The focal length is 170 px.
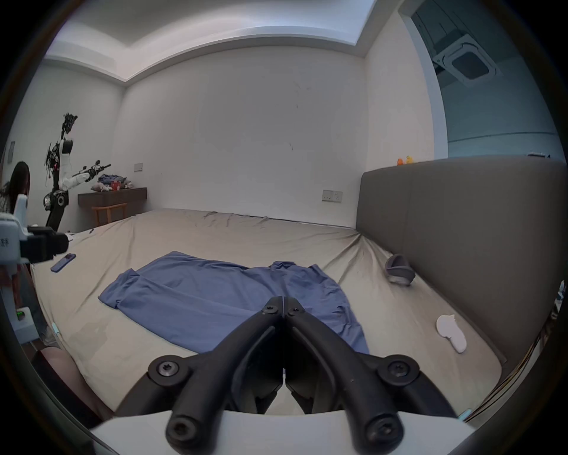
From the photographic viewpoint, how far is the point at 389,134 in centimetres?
89.8

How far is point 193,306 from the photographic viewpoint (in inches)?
13.70

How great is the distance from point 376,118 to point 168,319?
1697 millimetres

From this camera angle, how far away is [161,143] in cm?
137.2

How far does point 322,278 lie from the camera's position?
19.87 inches

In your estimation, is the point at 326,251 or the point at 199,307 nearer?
the point at 199,307

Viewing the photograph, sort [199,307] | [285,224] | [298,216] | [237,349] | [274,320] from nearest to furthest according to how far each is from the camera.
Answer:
[237,349]
[274,320]
[199,307]
[285,224]
[298,216]

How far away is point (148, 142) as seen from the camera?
1371mm

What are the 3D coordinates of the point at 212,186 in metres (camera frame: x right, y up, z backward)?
(-0.673, 0.385, -1.460)

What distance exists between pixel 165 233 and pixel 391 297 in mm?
1104

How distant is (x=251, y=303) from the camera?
1.292ft

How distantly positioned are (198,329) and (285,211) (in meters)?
1.260

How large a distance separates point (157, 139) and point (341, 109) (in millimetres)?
1944

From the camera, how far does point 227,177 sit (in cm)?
143.3

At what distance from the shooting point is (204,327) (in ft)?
0.957

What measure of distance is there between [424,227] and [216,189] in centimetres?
157.3

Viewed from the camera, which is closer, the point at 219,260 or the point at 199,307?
the point at 199,307

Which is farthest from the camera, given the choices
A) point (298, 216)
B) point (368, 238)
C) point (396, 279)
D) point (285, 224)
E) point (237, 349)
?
point (298, 216)

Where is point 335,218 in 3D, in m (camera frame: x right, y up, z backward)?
(0.458, 0.080, -1.452)

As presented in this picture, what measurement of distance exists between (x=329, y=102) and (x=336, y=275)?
1.461 metres

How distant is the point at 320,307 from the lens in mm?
395

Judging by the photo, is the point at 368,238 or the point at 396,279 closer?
the point at 396,279

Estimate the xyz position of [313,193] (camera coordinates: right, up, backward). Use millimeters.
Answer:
(257, 297, -1417)
